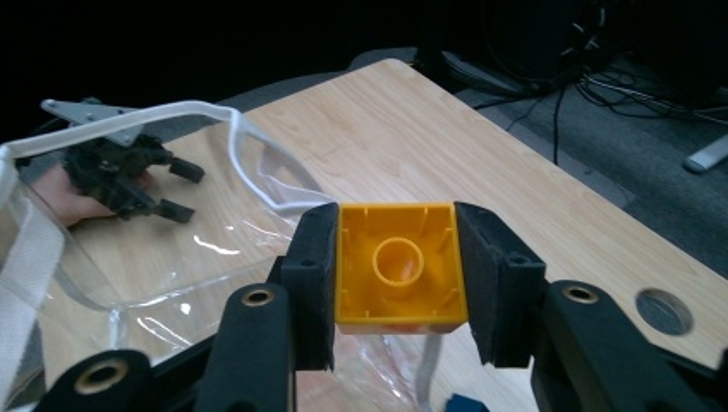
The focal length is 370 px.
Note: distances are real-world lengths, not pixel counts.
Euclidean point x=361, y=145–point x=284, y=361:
48.4 cm
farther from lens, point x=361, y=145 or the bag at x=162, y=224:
Point x=361, y=145
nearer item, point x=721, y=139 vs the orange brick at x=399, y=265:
The orange brick at x=399, y=265
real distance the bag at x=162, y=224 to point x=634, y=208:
140.4 cm
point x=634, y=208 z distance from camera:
124.7 cm
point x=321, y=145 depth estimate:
52.7 cm
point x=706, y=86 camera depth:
155.4 cm
